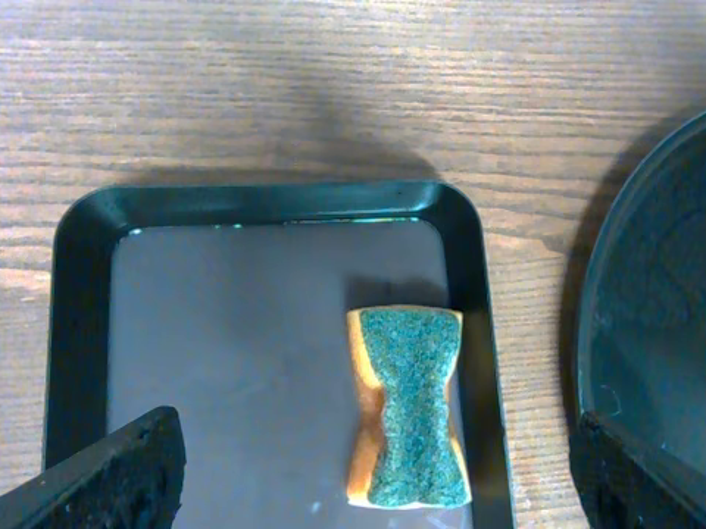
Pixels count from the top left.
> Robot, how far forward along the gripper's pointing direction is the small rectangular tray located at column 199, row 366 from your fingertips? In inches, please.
Roughly 4.6 in.
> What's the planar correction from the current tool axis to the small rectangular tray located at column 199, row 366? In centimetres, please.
Move the gripper 8.7 cm left and 7.5 cm down.
